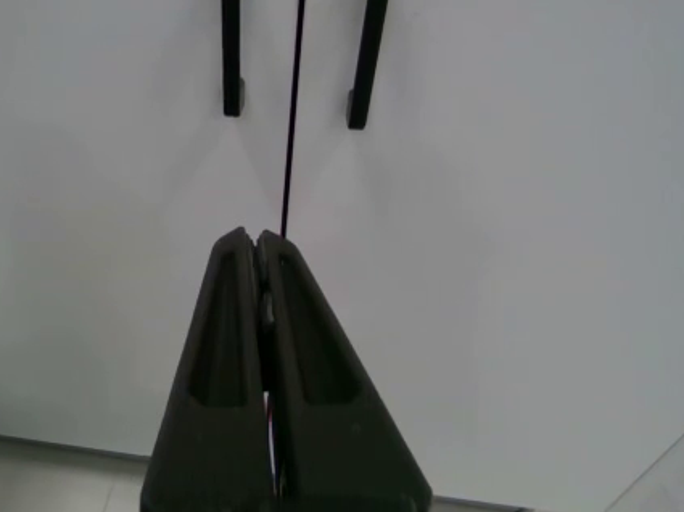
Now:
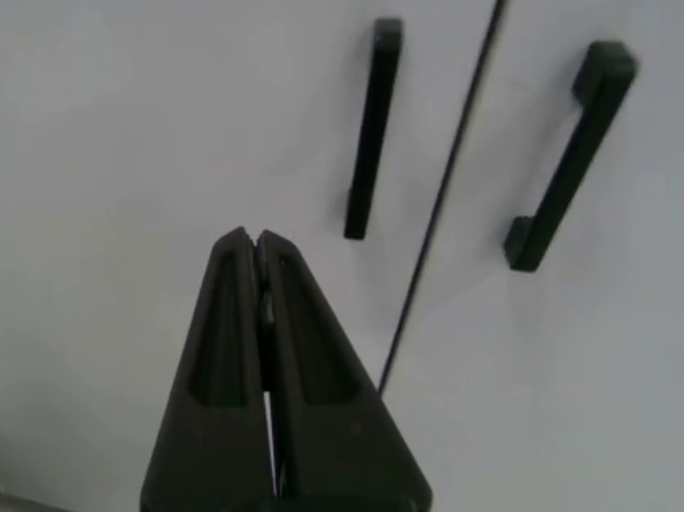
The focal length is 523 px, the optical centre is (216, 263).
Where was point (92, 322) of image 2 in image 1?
[36, 231]
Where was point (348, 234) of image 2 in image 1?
[227, 112]
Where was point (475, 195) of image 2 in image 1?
[318, 75]
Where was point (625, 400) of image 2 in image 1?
[466, 247]
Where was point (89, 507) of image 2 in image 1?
[53, 435]
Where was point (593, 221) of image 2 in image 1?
[406, 88]
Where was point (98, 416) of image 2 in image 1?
[51, 329]
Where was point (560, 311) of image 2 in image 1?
[401, 171]
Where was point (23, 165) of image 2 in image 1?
out of view
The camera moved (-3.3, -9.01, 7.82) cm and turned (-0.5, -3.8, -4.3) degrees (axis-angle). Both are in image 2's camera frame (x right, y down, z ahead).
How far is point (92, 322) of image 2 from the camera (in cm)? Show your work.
In image 1: (36, 231)
Lens distortion: small
Corrected for the turn = (36, 231) rotated by (0.5, 3.8, 4.3) degrees = (77, 215)
Shift in y = 215 − 322 = -107 px
Pixels from centre = 215 − 263 = -48 px
Depth = (focal length × move down − pixels from centre × move ahead) ÷ shift = (523 × (-9.01) − (-48) × 7.82) ÷ (-107) = (-4712.23 − (-375.36)) ÷ (-107) = -4336.87 ÷ (-107) = 40.5 cm
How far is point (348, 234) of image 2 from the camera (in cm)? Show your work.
In image 1: (227, 112)
Lens distortion: small
Corrected for the turn = (227, 112) rotated by (0.5, 3.8, 4.3) degrees = (273, 109)
Shift in y = 109 − 234 = -125 px
Pixels from centre = 109 − 263 = -154 px
Depth = (focal length × move down − pixels from centre × move ahead) ÷ shift = (523 × (-9.01) − (-154) × 7.82) ÷ (-125) = (-4712.23 − (-1204.28)) ÷ (-125) = -3507.95 ÷ (-125) = 28.1 cm
